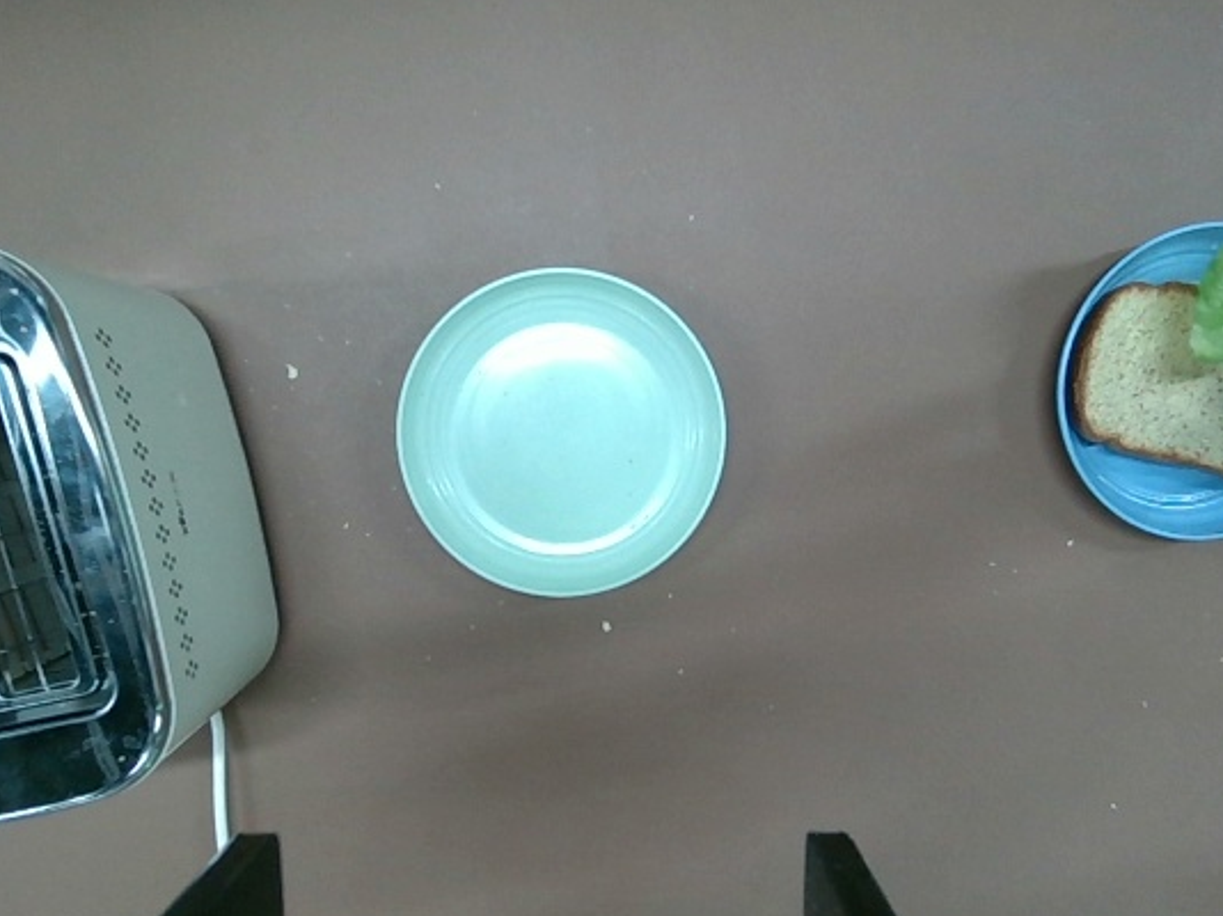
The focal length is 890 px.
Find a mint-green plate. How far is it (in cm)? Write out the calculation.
Location: (562, 427)
Edge pixels: (445, 548), (677, 316)
Span in the image = sqrt((677 - 445)^2 + (548 - 316)^2) = 328 px
Real span ≈ 20.0 cm
Distance = focal length * real span / span in the image = 890 * 20.0 / 328 = 54.3 cm
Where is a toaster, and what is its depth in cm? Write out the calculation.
Location: (53, 427)
Edge pixels: (69, 271), (69, 804)
Span in the image = 804 - 271 = 533 px
Real span ≈ 23.8 cm
Distance = focal length * real span / span in the image = 890 * 23.8 / 533 = 39.7 cm
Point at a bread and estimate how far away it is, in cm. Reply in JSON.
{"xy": [1148, 401], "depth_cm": 55.0}
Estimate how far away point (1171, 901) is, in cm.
62.5
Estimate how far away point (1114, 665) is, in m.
0.60
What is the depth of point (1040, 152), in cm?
55.2
